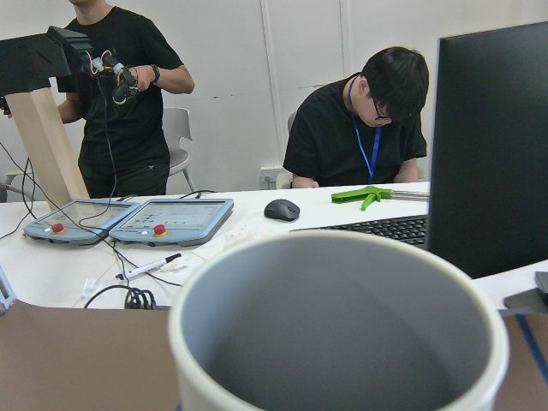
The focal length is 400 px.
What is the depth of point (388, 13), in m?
2.078
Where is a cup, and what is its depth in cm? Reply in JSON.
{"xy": [314, 320], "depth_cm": 14.6}
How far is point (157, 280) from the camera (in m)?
0.868
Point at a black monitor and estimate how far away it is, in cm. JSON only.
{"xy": [488, 220], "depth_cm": 50.0}
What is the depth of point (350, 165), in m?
1.432
